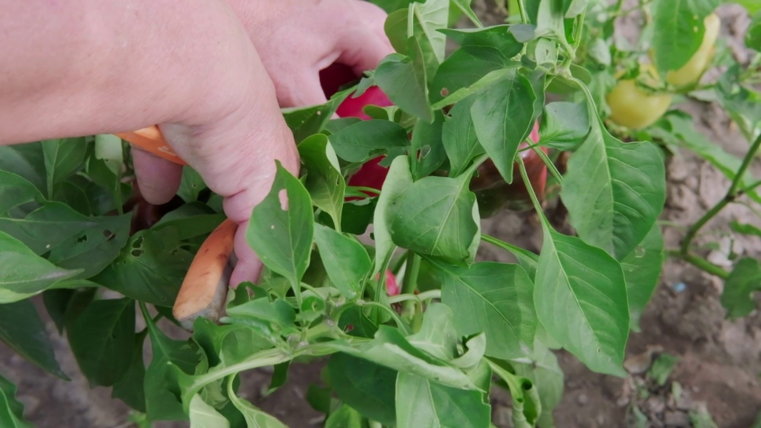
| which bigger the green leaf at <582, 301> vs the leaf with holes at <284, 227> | green leaf |
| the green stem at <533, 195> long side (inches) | 1.8 |
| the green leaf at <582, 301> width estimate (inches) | 2.0 |
